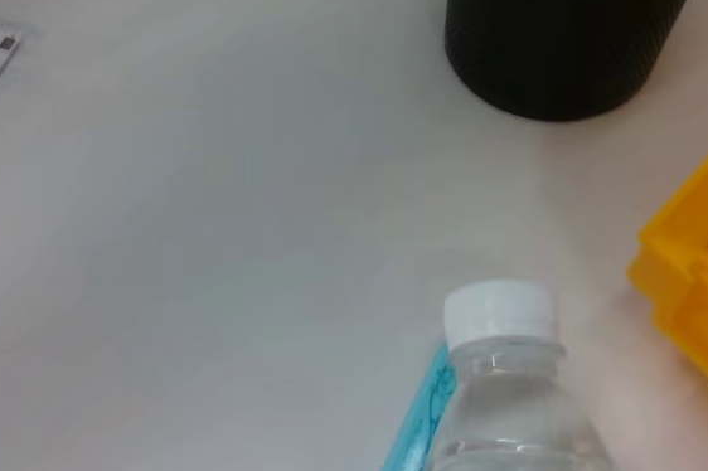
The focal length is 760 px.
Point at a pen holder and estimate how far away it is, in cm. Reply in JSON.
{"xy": [571, 11], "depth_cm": 22.7}
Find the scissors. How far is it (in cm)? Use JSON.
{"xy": [412, 438], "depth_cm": 22.6}
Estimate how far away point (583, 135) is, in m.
0.273
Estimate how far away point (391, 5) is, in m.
0.302
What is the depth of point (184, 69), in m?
0.294
